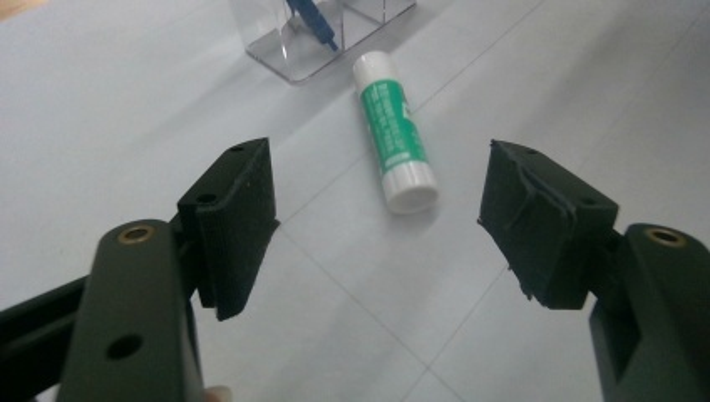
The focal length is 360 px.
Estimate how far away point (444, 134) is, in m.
0.208
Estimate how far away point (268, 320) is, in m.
0.158
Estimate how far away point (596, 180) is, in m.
0.189
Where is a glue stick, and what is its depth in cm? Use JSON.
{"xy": [394, 134], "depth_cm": 17.8}
